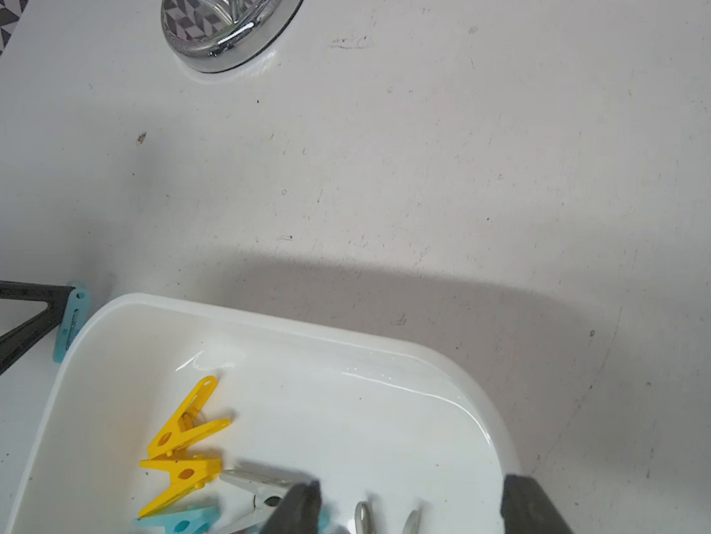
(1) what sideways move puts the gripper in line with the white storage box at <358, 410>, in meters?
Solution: left: 0.012 metres
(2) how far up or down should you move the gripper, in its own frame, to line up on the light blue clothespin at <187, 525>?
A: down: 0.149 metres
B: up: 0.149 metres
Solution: A
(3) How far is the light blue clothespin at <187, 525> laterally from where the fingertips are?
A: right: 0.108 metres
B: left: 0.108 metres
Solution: B
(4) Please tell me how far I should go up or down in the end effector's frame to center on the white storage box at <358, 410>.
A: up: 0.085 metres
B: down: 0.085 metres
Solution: B
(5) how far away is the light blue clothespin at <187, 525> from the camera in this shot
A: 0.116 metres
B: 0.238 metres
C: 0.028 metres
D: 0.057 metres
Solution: B
